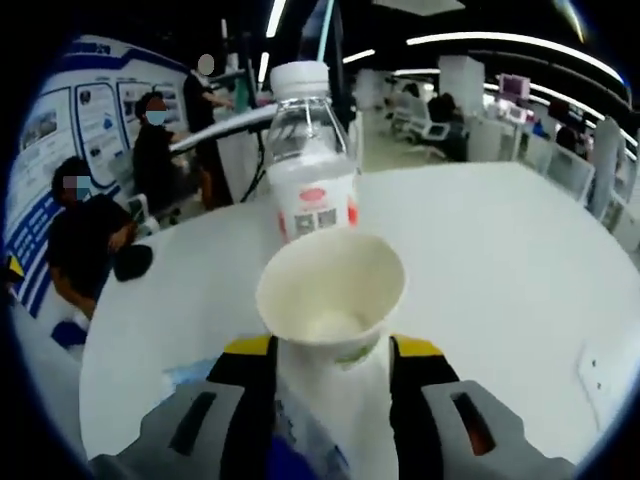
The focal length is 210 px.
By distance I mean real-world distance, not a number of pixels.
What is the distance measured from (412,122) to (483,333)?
3.194 metres

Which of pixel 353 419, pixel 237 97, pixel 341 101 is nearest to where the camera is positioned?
pixel 353 419

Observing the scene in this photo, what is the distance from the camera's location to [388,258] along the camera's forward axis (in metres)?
0.106

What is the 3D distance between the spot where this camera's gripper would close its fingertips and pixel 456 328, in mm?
97

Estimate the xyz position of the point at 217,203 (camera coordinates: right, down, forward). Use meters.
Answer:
(-0.951, -0.341, 1.589)

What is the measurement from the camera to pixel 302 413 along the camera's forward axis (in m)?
0.102

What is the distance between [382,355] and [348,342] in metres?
0.076

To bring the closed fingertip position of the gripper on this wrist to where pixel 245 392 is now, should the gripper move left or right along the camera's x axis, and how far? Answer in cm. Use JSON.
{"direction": "left", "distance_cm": 4.1}

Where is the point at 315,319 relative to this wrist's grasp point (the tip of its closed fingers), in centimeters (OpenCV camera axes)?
(-2.1, -0.6, 0.5)

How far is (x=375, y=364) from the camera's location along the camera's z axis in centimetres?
13.4

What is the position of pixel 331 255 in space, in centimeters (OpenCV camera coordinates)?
(0.1, 0.7, 12.1)

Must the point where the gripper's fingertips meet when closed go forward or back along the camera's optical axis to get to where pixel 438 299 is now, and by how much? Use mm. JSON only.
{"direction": "forward", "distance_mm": 42}

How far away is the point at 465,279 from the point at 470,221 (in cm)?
11.8

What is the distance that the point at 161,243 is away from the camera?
0.281m

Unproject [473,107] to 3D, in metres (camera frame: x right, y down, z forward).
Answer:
(3.339, -3.180, 3.310)

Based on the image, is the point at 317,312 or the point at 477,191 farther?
the point at 477,191

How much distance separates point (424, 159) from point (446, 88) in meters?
3.025

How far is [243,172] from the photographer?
4.494ft

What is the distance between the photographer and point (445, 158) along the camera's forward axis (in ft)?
8.922

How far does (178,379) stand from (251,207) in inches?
10.95

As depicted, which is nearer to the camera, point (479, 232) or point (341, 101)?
point (479, 232)

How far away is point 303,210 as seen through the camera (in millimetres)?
119

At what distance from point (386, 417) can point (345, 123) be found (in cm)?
51.3

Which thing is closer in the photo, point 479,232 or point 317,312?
point 317,312

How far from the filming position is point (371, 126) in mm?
3937

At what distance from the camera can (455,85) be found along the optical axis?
327.9cm

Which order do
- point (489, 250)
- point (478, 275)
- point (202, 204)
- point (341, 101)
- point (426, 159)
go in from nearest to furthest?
point (478, 275)
point (489, 250)
point (341, 101)
point (202, 204)
point (426, 159)
